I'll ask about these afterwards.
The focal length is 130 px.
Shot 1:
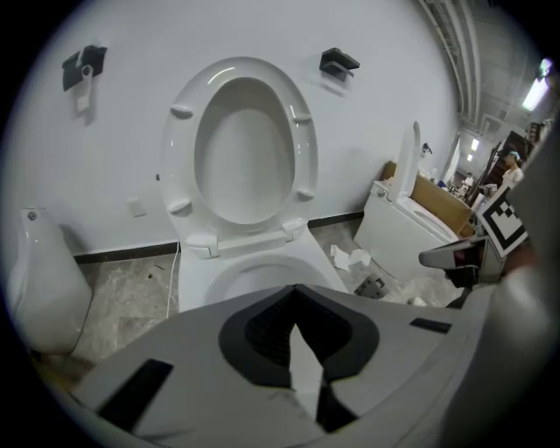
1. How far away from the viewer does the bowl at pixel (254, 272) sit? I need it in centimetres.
38.4 cm.
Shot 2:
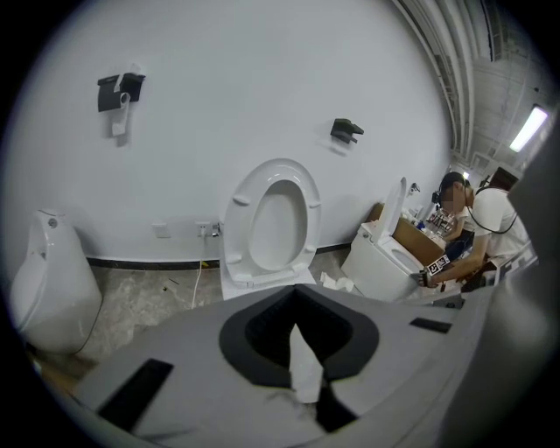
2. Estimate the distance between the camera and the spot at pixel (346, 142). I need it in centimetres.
70.8 cm.
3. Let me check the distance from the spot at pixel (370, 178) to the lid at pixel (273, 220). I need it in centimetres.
98.5 cm.
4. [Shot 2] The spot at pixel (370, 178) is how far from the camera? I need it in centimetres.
99.5 cm.
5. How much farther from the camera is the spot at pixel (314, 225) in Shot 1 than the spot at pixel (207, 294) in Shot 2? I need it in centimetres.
36.6 cm.
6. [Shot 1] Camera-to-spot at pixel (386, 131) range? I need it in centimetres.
75.6 cm.
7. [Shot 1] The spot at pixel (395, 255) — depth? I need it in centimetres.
70.2 cm.
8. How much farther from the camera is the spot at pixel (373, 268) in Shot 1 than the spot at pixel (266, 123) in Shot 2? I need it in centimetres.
28.4 cm.
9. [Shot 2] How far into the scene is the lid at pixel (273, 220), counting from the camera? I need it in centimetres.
46.5 cm.
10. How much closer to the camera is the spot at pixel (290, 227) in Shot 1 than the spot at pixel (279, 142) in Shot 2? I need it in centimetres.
22.9 cm.
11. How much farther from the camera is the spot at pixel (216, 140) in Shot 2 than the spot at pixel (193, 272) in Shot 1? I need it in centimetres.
22.2 cm.
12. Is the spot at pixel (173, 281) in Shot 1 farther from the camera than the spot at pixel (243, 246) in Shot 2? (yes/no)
Yes.
